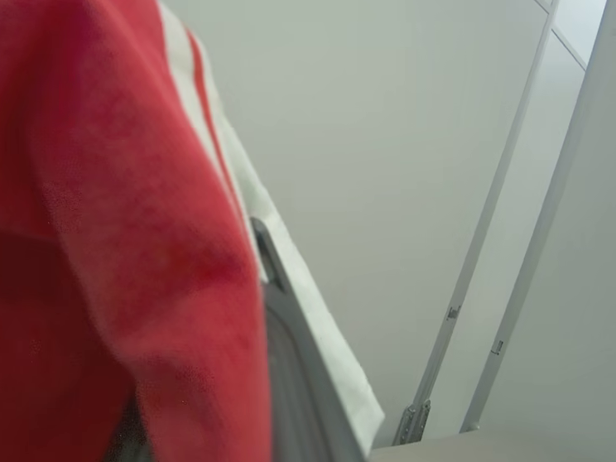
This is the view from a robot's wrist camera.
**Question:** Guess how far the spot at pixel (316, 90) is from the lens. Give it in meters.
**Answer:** 0.628 meters

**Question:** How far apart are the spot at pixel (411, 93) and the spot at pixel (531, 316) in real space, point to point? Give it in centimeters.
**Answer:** 49.6 centimeters

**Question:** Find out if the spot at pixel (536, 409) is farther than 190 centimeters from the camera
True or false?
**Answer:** false

